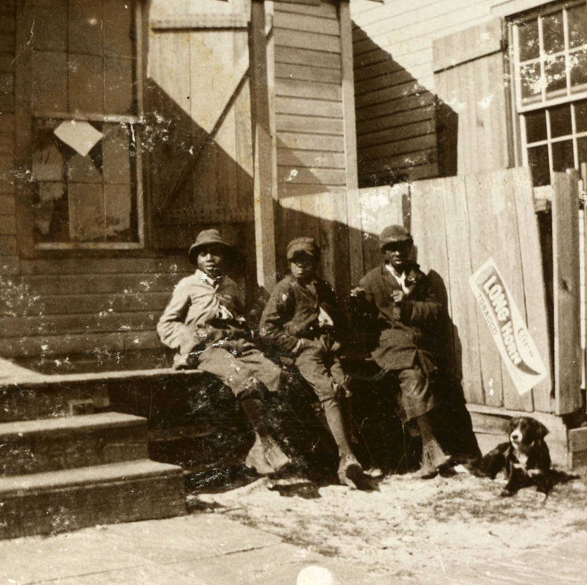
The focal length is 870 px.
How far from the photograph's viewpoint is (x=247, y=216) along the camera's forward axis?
783cm

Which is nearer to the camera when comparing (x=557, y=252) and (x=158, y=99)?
(x=557, y=252)

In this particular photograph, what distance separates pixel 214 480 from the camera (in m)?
5.86

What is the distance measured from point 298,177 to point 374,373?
298 centimetres

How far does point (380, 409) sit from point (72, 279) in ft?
9.31

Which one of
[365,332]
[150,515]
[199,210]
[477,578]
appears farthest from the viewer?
[199,210]

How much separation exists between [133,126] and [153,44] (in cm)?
77

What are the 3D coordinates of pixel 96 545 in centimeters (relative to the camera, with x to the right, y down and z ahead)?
(-99, 127, 440)

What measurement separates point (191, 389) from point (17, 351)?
165 cm

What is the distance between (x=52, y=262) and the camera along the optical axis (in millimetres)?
7213

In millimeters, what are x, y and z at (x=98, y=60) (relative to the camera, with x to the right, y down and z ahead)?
(-1682, -2009, 7519)

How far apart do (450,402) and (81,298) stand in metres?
3.20

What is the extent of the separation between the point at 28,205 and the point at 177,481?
3128mm

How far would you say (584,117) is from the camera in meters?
7.99

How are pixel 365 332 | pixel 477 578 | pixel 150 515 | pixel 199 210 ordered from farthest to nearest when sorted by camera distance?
pixel 199 210 → pixel 365 332 → pixel 150 515 → pixel 477 578

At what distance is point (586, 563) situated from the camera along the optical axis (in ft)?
13.3

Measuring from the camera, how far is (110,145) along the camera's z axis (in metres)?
7.53

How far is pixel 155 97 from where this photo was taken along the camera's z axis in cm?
771

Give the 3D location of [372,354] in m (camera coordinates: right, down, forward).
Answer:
(0.58, 0.45, 6.35)

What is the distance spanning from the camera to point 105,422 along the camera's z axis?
5.07m

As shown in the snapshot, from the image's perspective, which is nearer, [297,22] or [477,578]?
[477,578]

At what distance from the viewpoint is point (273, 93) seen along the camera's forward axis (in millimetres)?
8677

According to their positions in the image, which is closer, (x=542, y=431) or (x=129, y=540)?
(x=129, y=540)
